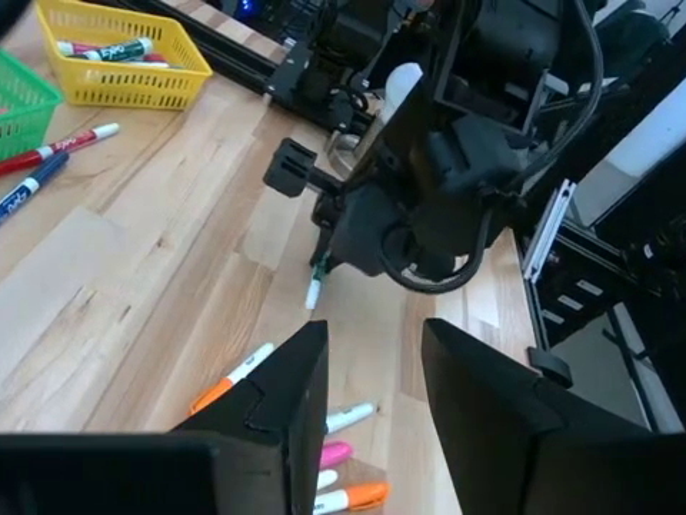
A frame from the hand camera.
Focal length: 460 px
[request] Compute the depth difference, point (656, 75) minus point (273, 341).
[A] 9 centimeters
[B] 16 centimeters
[reply] B
[request] In this image, is point (585, 163) over 30 centimeters away from the camera?
[A] No
[B] Yes
[reply] B
[request] Is point (262, 62) set back farther from the camera than point (146, 354)?
[A] No
[B] Yes
[reply] B
[request] What depth does the camera see point (43, 261) at?
[A] 34 centimeters
[B] 18 centimeters
[reply] A
[request] 15 centimeters — is point (70, 255) closer than that to the camera?
[A] Yes
[B] No
[reply] B
[request] how far point (70, 255) from point (262, 62)
[A] 19 centimeters
[B] 13 centimeters
[C] 29 centimeters
[D] 43 centimeters
[reply] D
